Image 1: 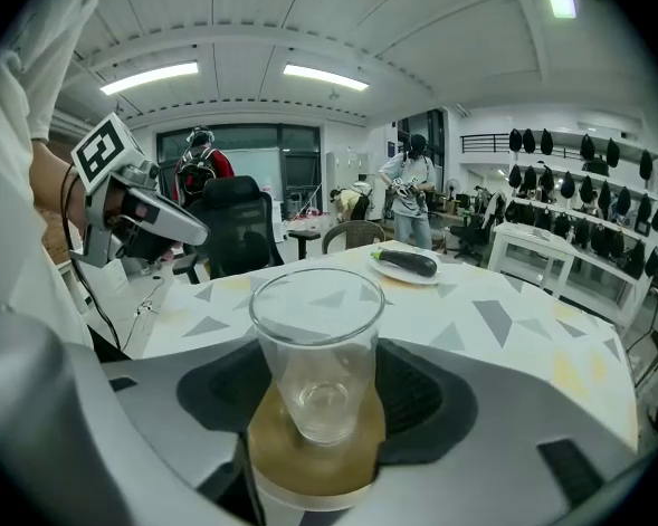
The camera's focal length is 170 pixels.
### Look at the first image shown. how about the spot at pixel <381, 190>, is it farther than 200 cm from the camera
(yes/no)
Yes

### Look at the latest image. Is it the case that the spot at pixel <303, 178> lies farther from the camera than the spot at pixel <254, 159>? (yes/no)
Yes

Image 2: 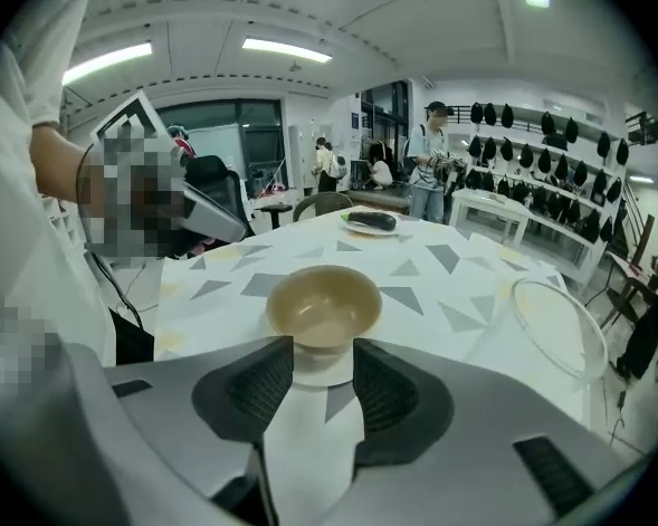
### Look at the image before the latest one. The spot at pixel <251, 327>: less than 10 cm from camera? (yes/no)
No

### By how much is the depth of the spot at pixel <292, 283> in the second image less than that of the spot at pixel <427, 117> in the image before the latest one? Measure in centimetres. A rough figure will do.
407

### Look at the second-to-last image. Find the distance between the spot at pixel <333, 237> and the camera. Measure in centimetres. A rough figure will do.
152

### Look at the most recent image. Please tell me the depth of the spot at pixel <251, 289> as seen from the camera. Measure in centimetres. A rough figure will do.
26

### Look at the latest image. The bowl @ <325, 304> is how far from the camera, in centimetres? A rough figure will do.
22

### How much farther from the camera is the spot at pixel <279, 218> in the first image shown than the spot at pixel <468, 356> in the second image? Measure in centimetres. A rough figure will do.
307

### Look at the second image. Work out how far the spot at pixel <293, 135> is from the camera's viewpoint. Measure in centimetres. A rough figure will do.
295

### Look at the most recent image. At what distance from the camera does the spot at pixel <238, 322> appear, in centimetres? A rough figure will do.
20

